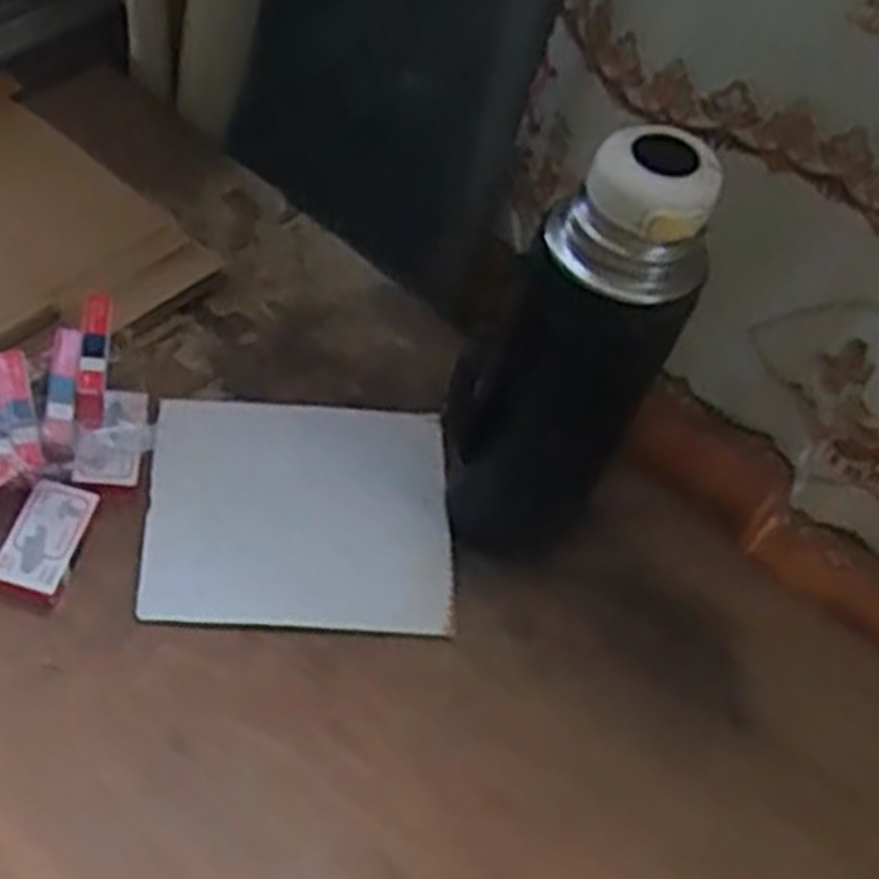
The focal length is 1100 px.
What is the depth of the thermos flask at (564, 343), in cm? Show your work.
Endpoints: (686, 131), (458, 543)
True size ≈ 23.3 cm
Apparent size = √((686 - 458)² + (543 - 131)²) = 471 px
Depth = focal length × true size / apparent size = 1100 × 23.3 / 471 = 54.4 cm
